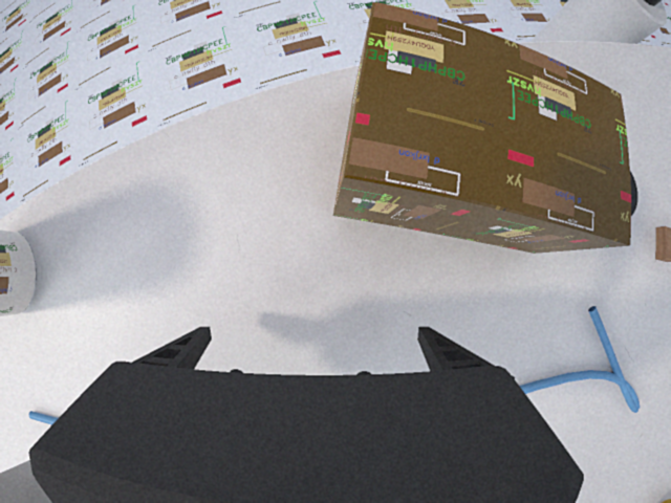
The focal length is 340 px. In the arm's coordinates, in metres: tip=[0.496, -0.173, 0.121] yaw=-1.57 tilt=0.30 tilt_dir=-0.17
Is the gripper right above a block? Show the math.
Block: pixel (663, 244)
Where the gripper would land: (313, 324)
Gap right in the picture ≈ 0.250 m
Gap up in the picture ≈ 0.039 m
Picture right, in the arm's axes = (cos(yaw), sin(yaw)) = (cos(-1.57), sin(-1.57)) = (0.001, -1.000)
Picture up, in the arm's axes = (-sin(yaw), cos(yaw)) = (1.000, 0.001)
Move = gap right × picture right + gap up × picture up = 0.250 × (0.001, -1.000) + 0.039 × (1.000, 0.001) = (0.039, -0.250) m
Goal = tip + move = (0.496, -0.173) + (0.039, -0.250) = (0.535, -0.423) m
Distance to move = √(0.039² + (-0.250)²) = 0.253 m
Lined up (within 0.02 m)? 0.253 ≥ 0.02, so no
